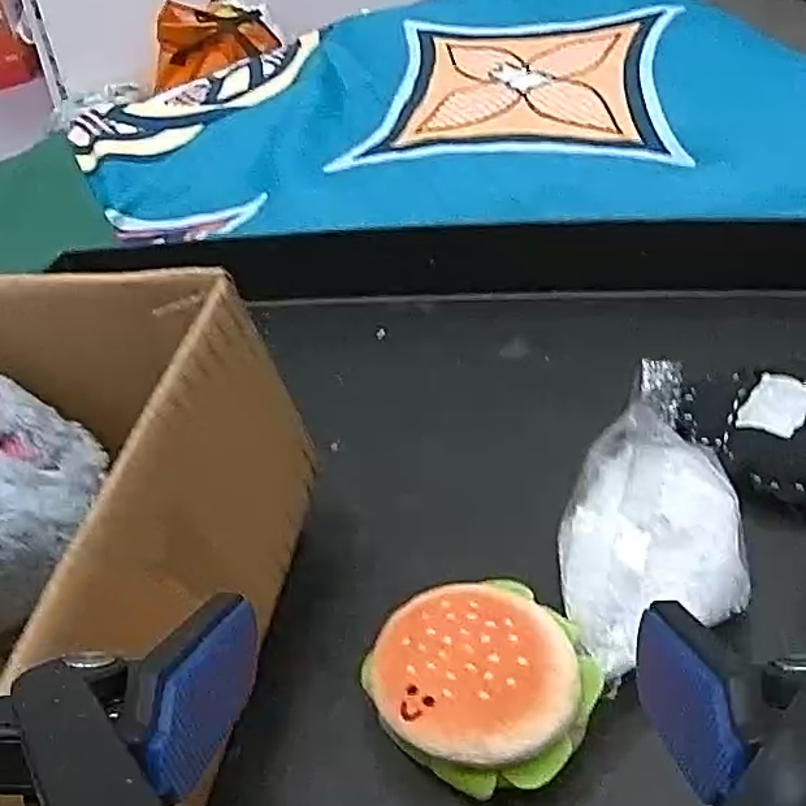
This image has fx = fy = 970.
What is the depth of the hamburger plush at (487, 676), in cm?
23.4
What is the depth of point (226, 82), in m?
0.589
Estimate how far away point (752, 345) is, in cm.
32.9
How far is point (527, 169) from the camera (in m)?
0.453
